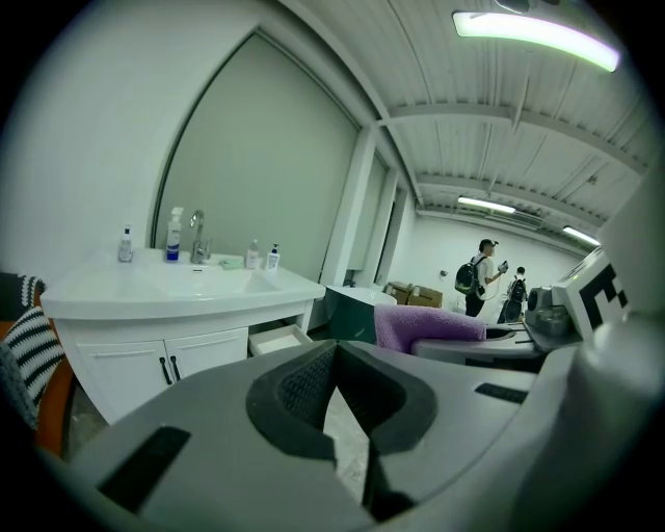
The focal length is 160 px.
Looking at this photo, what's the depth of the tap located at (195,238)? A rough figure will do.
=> 60 centimetres.
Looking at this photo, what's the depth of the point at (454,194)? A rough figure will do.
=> 293 centimetres.
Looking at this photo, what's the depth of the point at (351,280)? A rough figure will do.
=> 279 centimetres.
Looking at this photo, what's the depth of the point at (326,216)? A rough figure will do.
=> 166 centimetres.
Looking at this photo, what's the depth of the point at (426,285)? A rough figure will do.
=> 395 centimetres.
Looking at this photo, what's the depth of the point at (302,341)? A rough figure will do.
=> 71 centimetres.
